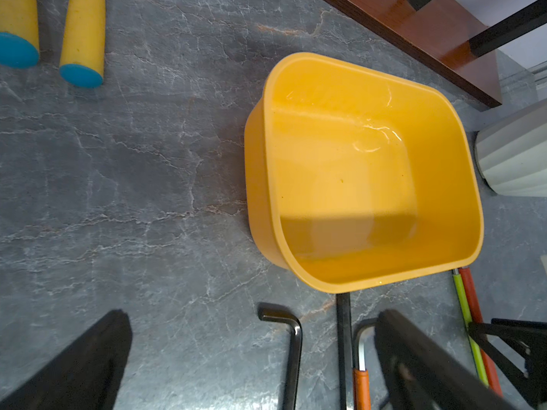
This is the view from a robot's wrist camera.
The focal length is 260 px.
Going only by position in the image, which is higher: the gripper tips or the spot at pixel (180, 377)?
the gripper tips
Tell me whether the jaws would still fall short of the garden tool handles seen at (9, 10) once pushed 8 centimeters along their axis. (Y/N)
Y
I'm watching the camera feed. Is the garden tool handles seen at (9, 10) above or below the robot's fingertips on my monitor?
above
